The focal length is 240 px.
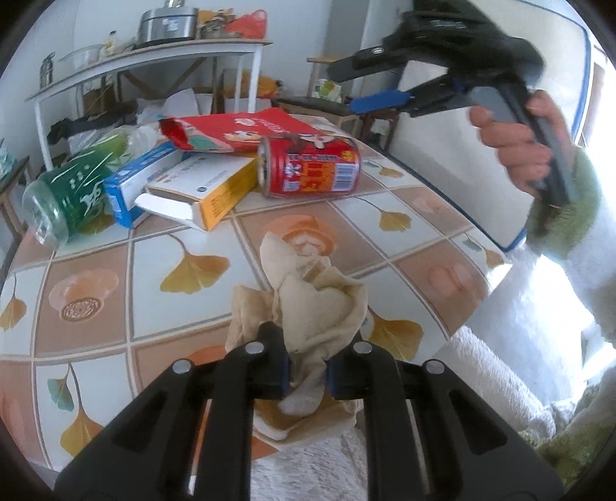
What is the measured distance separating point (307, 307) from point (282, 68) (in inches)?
98.53

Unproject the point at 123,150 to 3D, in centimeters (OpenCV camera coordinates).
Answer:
(-21.5, -11.2, 19.4)

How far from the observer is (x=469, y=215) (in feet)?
4.517

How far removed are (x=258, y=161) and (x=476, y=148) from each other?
1632mm

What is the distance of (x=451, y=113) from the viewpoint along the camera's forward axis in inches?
51.17

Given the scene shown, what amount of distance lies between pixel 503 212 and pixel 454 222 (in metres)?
1.382

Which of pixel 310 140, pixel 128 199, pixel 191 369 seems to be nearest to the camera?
pixel 191 369

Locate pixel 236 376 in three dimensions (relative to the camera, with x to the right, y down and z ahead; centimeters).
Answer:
(-2.2, 4.0, 6.3)

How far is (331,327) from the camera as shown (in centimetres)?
9.0

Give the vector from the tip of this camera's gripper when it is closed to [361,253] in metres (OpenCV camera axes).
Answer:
(0.043, -0.030, 0.063)

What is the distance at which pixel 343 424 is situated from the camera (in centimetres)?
8.0

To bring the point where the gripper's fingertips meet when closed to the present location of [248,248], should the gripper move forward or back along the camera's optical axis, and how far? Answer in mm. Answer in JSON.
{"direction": "forward", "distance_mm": 47}

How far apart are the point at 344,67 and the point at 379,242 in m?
0.150

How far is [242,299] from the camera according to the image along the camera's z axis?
108mm

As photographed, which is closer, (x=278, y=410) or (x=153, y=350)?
(x=278, y=410)

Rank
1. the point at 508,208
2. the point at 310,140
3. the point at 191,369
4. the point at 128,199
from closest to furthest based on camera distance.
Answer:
1. the point at 191,369
2. the point at 128,199
3. the point at 310,140
4. the point at 508,208

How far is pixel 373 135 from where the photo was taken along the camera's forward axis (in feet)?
6.030

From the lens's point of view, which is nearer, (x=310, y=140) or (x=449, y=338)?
(x=449, y=338)

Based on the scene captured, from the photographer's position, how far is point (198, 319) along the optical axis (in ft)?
0.415

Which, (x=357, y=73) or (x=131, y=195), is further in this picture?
(x=131, y=195)

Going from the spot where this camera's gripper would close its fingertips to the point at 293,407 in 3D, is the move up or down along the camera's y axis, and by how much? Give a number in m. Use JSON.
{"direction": "down", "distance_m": 0.029}

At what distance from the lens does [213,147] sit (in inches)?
7.62

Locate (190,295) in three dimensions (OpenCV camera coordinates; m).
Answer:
(-0.077, 0.031, 0.138)

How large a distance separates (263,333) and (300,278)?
0.028 m

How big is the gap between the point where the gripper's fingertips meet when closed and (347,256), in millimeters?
72

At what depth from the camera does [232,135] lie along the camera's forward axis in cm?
24.9
